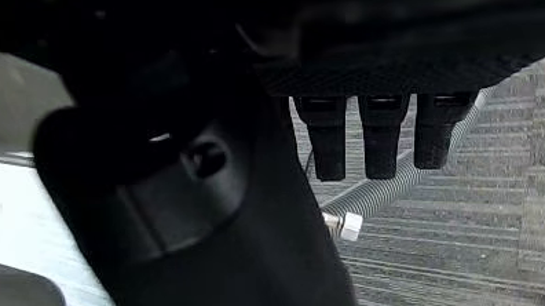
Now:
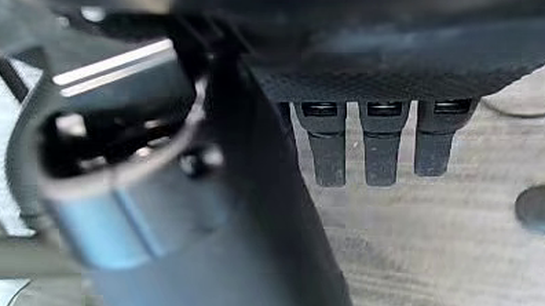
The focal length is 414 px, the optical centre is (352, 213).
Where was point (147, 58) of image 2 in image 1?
moved
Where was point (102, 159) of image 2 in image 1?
on the gripper
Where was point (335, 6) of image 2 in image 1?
on the gripper
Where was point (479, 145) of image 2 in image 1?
out of view
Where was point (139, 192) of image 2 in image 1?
moved
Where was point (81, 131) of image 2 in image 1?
moved
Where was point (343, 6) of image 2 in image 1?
on the gripper
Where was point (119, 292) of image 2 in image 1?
moved
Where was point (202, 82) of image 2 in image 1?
moved
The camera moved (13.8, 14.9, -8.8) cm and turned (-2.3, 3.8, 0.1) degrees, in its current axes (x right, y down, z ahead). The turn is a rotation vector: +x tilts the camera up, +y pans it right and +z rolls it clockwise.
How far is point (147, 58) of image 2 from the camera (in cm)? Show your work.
In image 1: it moved, so can't triangulate
Depth by eye ≈ 5.0 cm
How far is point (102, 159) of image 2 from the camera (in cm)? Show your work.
In image 1: it moves with the camera, so can't triangulate
Depth by eye ≈ 4.8 cm
